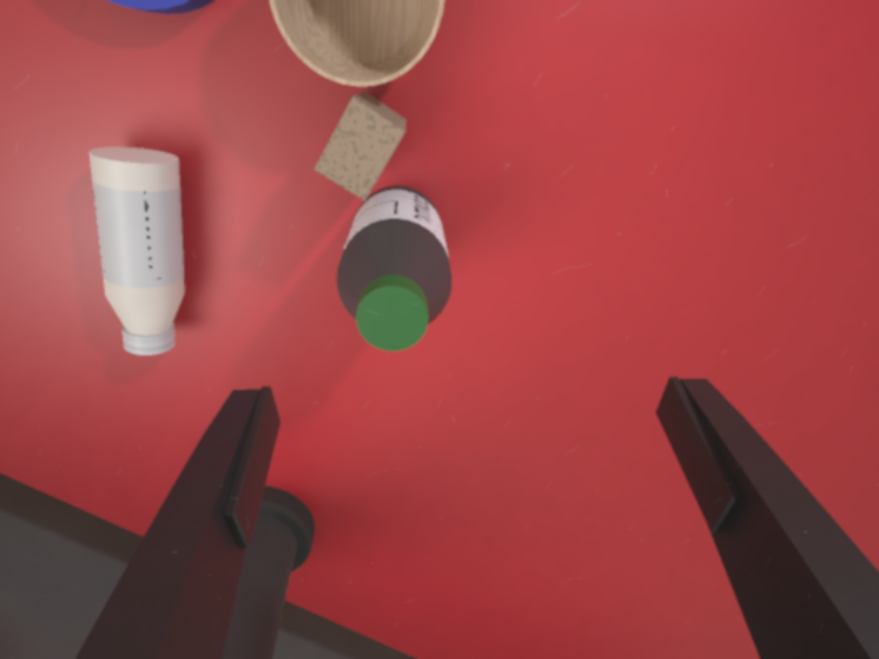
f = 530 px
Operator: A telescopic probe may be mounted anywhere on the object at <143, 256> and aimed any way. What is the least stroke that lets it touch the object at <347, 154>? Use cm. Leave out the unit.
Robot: 8.6
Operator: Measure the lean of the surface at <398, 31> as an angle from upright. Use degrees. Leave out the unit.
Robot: 90
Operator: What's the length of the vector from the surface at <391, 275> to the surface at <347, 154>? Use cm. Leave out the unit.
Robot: 7.2
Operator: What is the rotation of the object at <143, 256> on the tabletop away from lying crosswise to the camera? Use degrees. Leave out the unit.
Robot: 81
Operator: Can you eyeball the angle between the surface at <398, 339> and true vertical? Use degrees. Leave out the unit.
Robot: 90
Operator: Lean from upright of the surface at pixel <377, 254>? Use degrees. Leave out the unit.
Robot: 28
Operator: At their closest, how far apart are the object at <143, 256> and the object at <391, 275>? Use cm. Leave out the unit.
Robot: 10.2
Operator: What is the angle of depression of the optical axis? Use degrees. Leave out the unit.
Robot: 64
